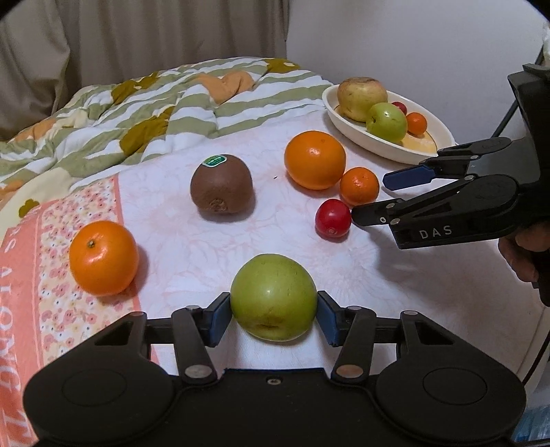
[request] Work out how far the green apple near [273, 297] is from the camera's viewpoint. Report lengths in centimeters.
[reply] 12.5 centimeters
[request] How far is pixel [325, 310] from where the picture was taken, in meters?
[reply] 0.127 meters
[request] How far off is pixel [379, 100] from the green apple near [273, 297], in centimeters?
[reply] 29.8 centimeters
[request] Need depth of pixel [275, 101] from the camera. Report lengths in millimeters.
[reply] 736 millimeters
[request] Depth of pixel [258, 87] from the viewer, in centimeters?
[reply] 78.7 centimeters
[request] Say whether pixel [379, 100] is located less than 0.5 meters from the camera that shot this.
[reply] Yes
